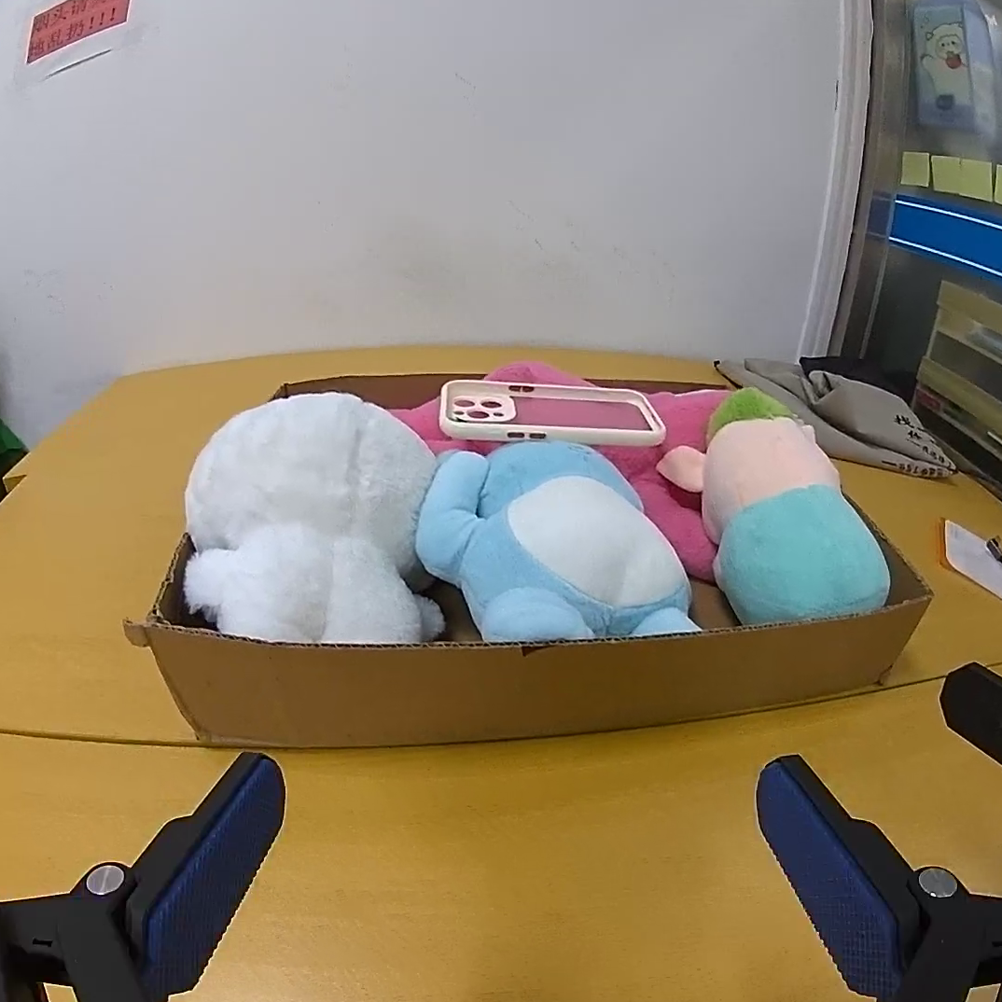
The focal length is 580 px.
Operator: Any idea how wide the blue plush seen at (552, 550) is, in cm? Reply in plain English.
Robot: The estimated width of the blue plush seen at (552, 550) is 12.9 centimeters.
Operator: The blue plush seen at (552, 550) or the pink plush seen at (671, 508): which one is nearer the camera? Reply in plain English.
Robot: In this photo, of the blue plush seen at (552, 550) and the pink plush seen at (671, 508), the one closer to the camera is the blue plush.
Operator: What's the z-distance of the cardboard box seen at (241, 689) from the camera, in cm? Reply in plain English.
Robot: From the look of it, the cardboard box seen at (241, 689) is 24.1 centimeters from the camera.
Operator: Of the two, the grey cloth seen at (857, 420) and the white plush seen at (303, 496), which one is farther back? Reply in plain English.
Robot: Checking the grey cloth seen at (857, 420) against the white plush seen at (303, 496), the farther from the camera turns out to be the grey cloth.
